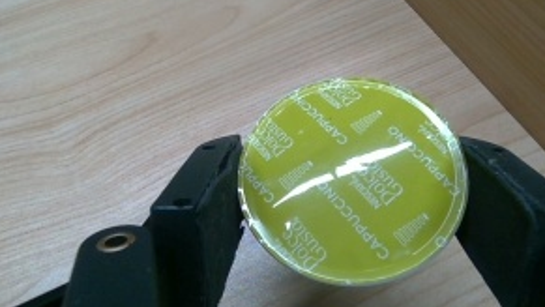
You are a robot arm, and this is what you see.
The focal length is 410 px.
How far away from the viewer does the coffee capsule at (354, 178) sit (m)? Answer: Depth: 0.082 m.
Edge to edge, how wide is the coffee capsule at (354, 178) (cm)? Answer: 4.6 cm or so.
